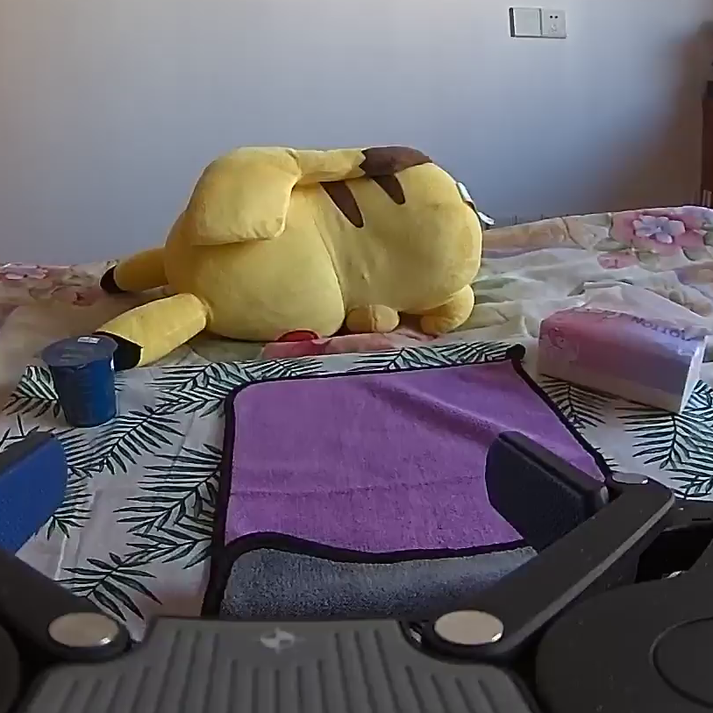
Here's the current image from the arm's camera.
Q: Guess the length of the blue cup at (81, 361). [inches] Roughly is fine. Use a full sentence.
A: Along its longest axis, the blue cup at (81, 361) measures 3 inches.
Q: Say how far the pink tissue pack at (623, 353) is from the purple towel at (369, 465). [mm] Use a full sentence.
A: Taking depth into account, the pink tissue pack at (623, 353) and the purple towel at (369, 465) are 252 millimetres apart.
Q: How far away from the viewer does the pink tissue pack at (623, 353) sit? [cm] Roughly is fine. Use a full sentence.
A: The depth of the pink tissue pack at (623, 353) is 52 centimetres.
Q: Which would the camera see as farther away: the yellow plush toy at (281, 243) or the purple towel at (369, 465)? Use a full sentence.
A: Of the pair the yellow plush toy at (281, 243) and the purple towel at (369, 465), the one farther out is the yellow plush toy.
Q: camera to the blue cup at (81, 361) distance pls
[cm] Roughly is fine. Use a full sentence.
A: The depth of the blue cup at (81, 361) is 53 centimetres.
